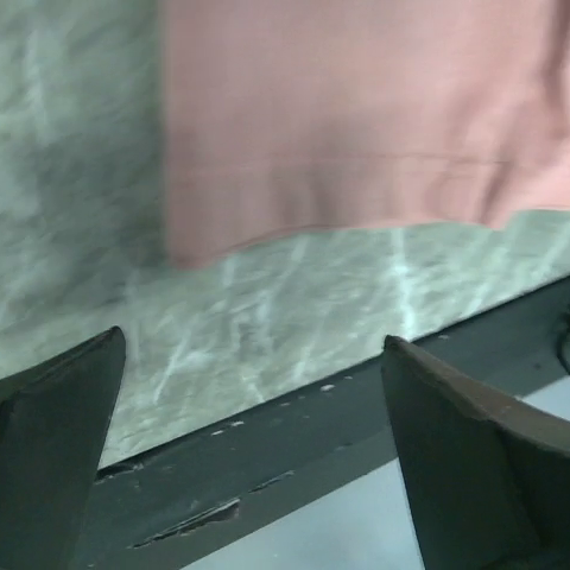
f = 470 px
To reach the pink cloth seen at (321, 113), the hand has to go right.
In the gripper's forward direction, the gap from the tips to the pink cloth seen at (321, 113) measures 0.063 metres.
